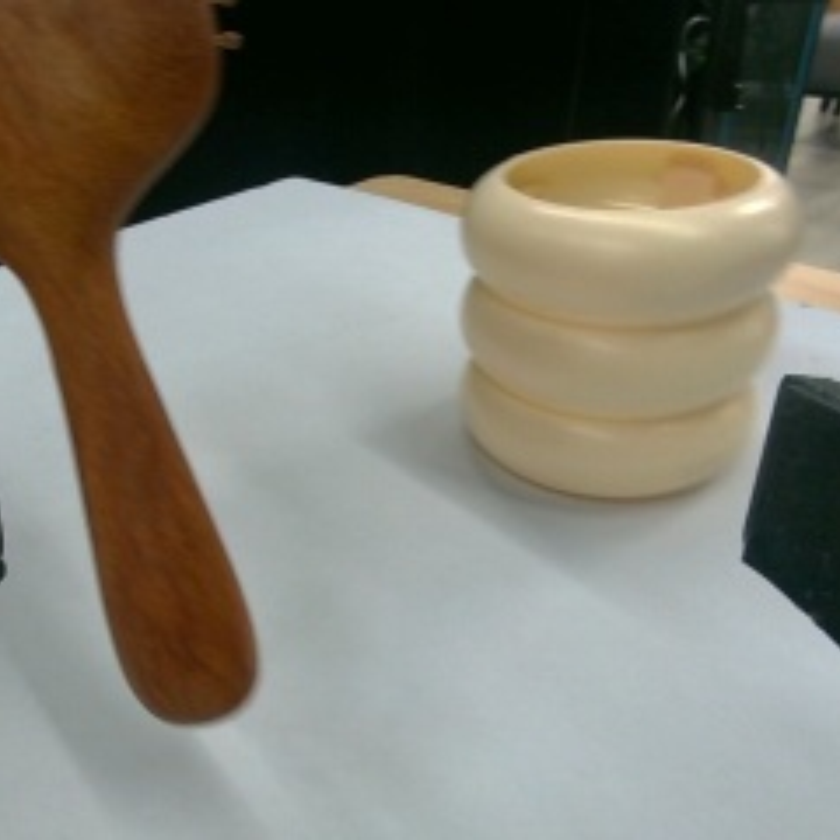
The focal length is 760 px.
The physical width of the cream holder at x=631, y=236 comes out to 9.7 cm.
